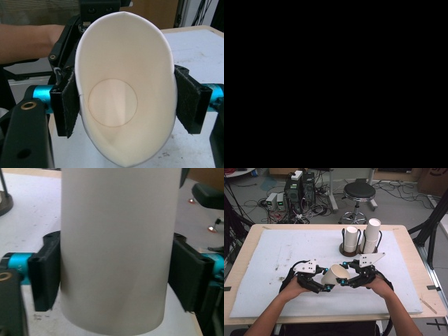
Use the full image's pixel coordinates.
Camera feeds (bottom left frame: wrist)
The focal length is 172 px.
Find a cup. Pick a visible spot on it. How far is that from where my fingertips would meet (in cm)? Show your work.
Where the fingertips would meet: at (111, 252), depth ≈ 11.4 cm
Cup: at (119, 237), depth ≈ 7.0 cm
Forward = object depth − fingertip depth = 7.0 − 11.4 = -4.4 cm
Right of the fingertips ≈ 0.0 cm
Down from the fingertips ≈ -0.9 cm
Distance = √(forward² + right² + down²) = √((-4.4)² + 0.0² + (-0.9)²) = 4.5 cm
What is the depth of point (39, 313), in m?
0.178
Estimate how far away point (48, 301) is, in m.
0.077
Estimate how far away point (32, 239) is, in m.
0.267
